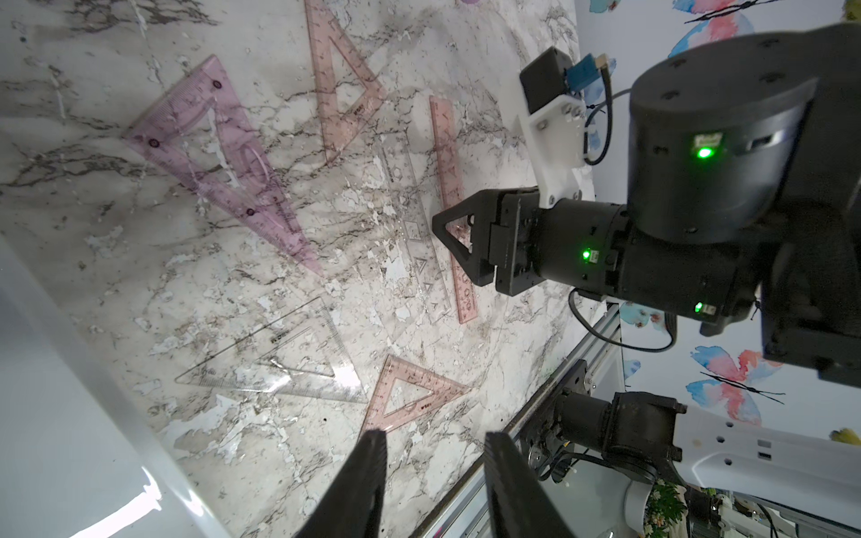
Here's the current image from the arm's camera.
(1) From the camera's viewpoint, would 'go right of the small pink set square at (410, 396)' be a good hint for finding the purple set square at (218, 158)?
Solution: no
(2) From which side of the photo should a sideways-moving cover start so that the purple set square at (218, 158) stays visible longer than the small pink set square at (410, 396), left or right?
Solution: right
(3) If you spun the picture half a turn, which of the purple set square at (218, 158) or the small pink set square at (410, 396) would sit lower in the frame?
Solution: the purple set square
